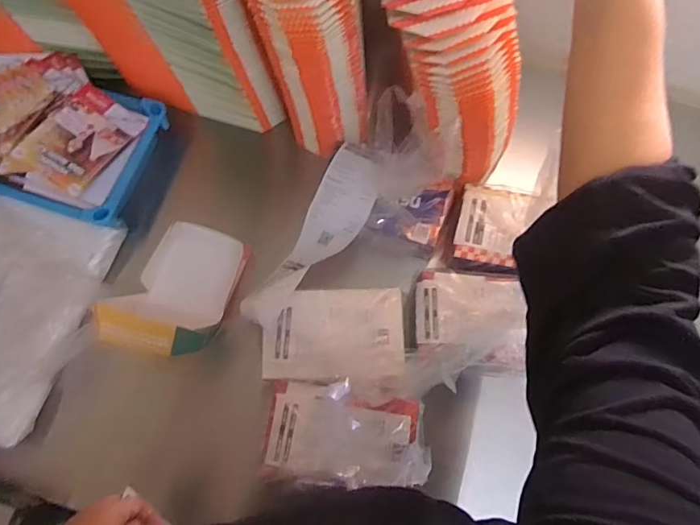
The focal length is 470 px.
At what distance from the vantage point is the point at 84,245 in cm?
64.8

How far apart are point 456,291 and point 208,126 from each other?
2.194ft

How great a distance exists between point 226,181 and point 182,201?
106 millimetres

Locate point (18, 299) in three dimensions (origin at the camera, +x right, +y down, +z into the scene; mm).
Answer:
(-388, 44, 558)

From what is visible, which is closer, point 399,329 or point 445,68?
point 445,68

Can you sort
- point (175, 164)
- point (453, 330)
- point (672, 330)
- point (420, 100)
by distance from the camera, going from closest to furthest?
point (672, 330) → point (420, 100) → point (453, 330) → point (175, 164)

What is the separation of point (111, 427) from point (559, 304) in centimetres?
64.7

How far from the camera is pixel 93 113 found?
666mm

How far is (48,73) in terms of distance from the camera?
0.70 metres

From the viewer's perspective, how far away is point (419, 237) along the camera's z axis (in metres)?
0.62

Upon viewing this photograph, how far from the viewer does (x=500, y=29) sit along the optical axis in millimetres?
451

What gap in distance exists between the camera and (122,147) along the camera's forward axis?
668 millimetres

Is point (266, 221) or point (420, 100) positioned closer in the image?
point (420, 100)

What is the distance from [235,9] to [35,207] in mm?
391

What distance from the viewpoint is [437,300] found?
596mm

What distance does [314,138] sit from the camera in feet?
2.26

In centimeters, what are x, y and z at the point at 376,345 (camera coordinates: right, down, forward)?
(3.3, 10.1, 57.7)

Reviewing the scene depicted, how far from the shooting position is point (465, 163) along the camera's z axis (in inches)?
24.15

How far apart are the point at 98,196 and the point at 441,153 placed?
1.516ft

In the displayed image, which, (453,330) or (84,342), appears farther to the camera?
(84,342)

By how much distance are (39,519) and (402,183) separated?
60.2 centimetres

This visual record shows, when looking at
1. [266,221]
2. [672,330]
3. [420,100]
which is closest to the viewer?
[672,330]

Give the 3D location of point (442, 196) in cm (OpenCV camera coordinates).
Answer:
(12.4, -8.9, 63.3)
